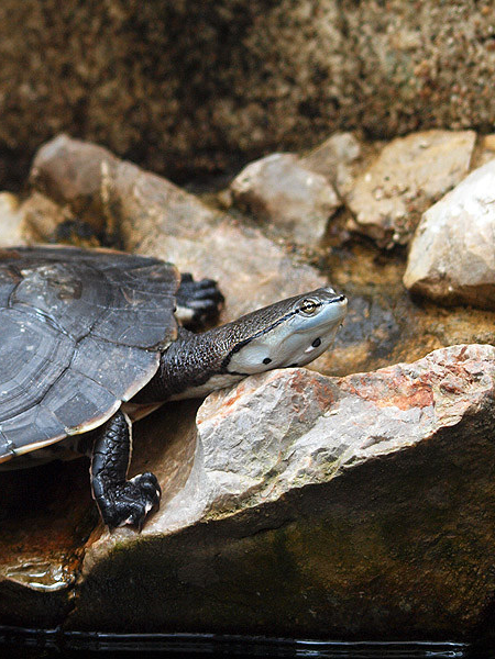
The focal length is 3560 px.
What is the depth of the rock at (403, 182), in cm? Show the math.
Edges: (473, 132), (375, 243)
Real size ≈ 9.6 cm
Size in pixels = √((473 - 375)² + (243 - 132)²) = 148 px
Distance = focal length · real size / size in pixels = 3560 · 9.6 / 148 = 230.9 cm
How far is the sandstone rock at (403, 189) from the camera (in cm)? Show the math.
Edges: (473, 132), (375, 243)
Real size ≈ 9.6 cm
Size in pixels = √((473 - 375)² + (243 - 132)²) = 148 px
Distance = focal length · real size / size in pixels = 3560 · 9.6 / 148 = 230.9 cm
